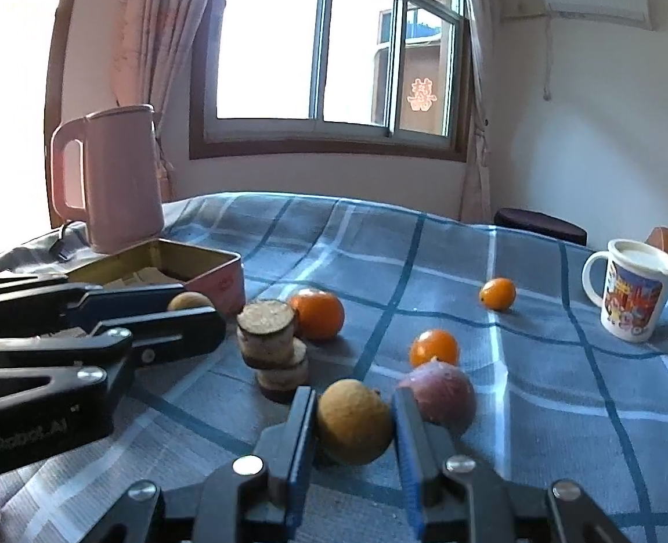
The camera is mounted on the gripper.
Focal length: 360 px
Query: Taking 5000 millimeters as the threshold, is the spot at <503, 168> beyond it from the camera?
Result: no
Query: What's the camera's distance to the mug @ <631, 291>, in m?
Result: 0.276 meters
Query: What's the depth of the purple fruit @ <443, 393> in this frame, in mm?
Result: 160 millimeters
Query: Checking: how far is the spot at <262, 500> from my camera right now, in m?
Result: 0.067 meters
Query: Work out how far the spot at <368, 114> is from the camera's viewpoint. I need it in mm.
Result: 1844 millimeters
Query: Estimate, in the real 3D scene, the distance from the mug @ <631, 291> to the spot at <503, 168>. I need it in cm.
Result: 248.1 centimeters
